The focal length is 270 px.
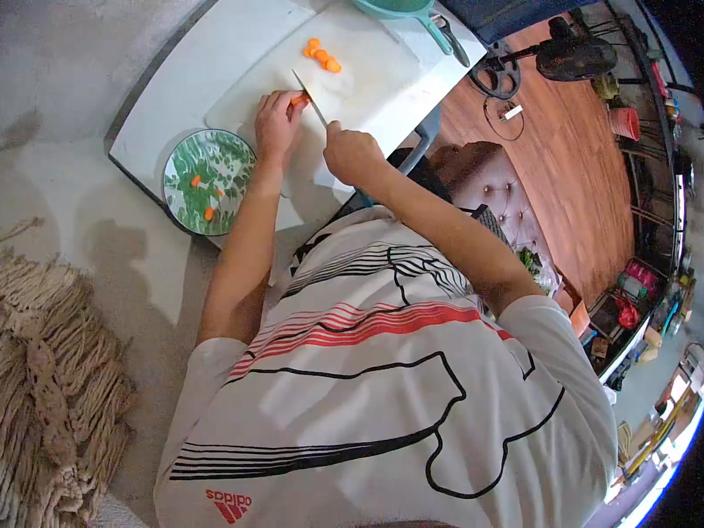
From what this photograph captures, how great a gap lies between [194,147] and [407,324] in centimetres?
49.8

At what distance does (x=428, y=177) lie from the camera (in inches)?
44.79

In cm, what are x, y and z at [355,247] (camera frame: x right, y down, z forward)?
(0.5, -2.1, 33.3)

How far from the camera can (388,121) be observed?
492mm

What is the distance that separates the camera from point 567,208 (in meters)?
1.562

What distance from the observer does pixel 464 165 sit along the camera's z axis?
1.039 meters

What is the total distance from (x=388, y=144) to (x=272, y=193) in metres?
0.263

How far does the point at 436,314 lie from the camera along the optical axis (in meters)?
0.229

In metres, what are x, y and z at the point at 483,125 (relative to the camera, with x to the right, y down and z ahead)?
(0.801, -0.793, 1.299)

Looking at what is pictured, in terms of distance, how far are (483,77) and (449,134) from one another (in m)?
0.452

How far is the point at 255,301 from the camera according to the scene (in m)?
0.352

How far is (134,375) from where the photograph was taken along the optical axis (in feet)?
0.681

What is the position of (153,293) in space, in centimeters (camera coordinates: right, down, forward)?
(-32.4, 5.1, 35.5)

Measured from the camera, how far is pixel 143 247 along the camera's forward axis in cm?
38.6

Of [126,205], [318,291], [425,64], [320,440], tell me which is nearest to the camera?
[320,440]

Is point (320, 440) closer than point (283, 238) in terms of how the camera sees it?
Yes

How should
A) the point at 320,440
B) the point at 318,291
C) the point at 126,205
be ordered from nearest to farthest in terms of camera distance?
the point at 320,440 < the point at 318,291 < the point at 126,205

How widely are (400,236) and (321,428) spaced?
25.5 cm

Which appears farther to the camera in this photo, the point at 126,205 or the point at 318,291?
the point at 126,205

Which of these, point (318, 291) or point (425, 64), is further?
point (425, 64)

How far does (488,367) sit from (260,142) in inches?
17.60

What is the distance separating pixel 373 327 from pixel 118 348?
0.961ft

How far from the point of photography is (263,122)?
0.390 metres
